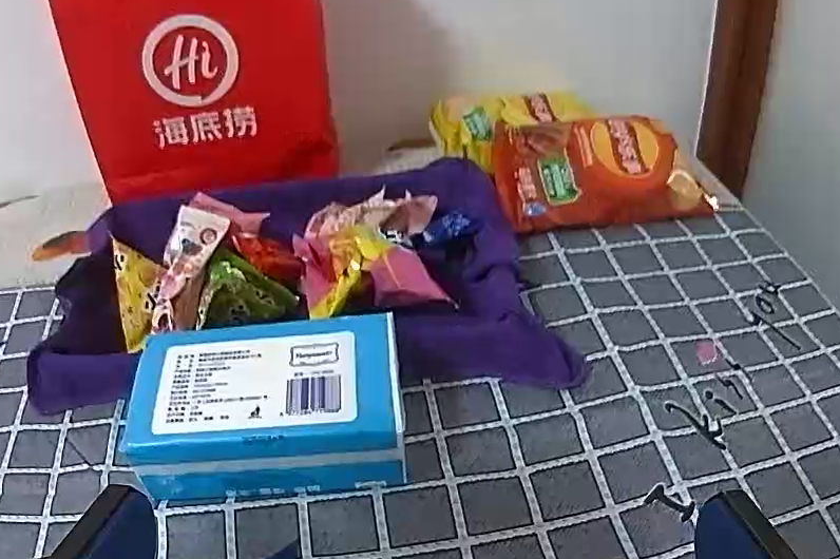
Operator: Direction in the image for moving the orange chip bag near (x=580, y=172) to the blue box near (x=269, y=406)? Answer up or down.
Robot: down
Operator: If the orange chip bag near (x=580, y=172) were picked up and set down at the blue box near (x=269, y=406), which way would it have moved across the image: left or right?
Robot: left
Operator: Would a robot that picked up the orange chip bag near (x=580, y=172) and carried it to the blue box near (x=269, y=406) need to move it farther from the camera or closer to the camera?
Robot: closer
Operator: Is the blue box near (x=269, y=406) less wide than 5 cm?
Robot: no
